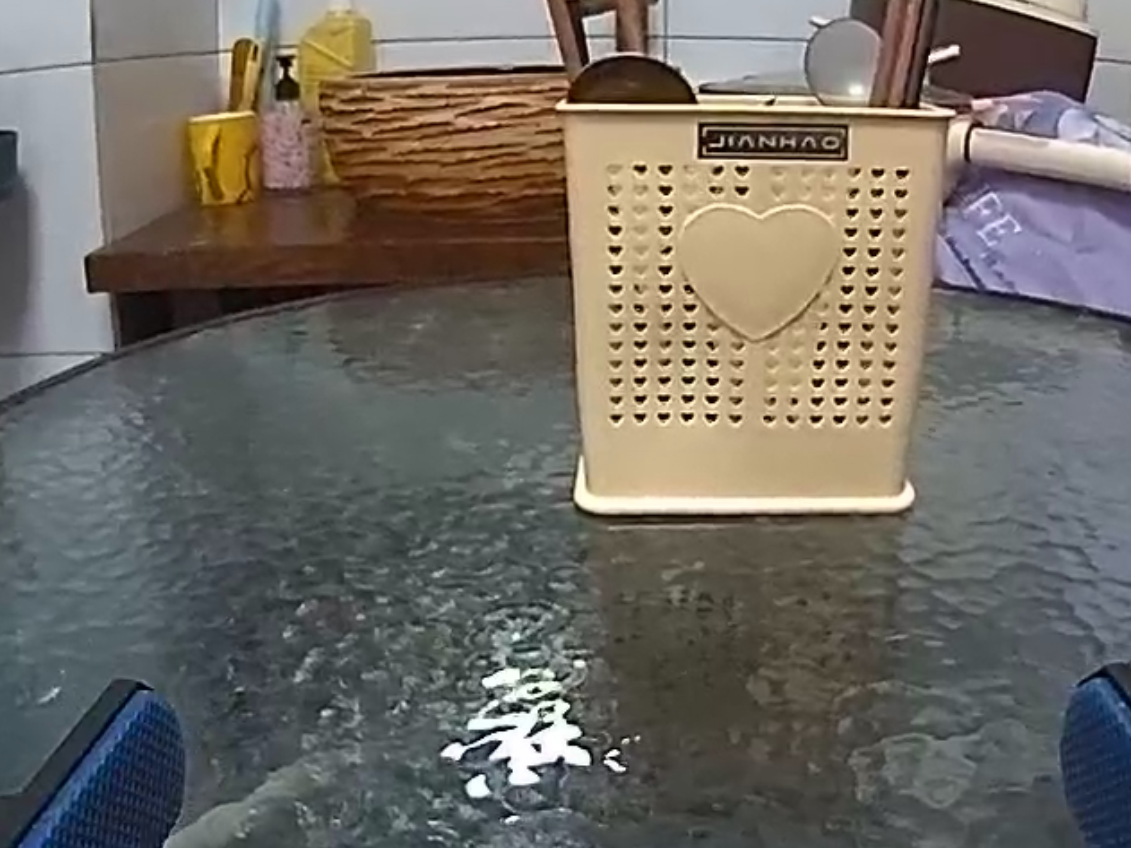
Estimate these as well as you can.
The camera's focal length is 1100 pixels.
Tell me how wide the cream utensil holder seen at column 751, row 248 is. I need it in cm.

approximately 13.1 cm

If I'm looking through this camera, how far away is the cream utensil holder seen at column 751, row 248, in cm?

approximately 39.0 cm

